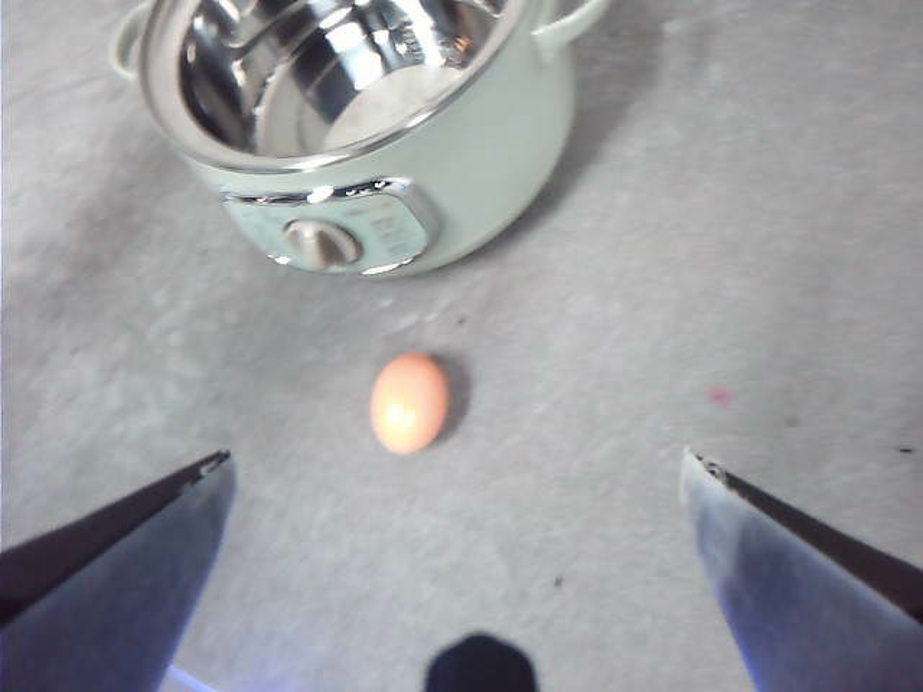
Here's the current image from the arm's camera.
Please report the left/right offset of the egg at 411,385 from the gripper. Give it in meters.
=> 0.034 meters to the left.
After going 0.1 meters forward, am I still short of the egg at 411,385?
=> Yes.
Work out how far the gripper fingertips are from the knob at 322,244. Give it in meters.
=> 0.241 meters.
fingertips to the pot at 459,121 under 0.1 meters?
=> No.
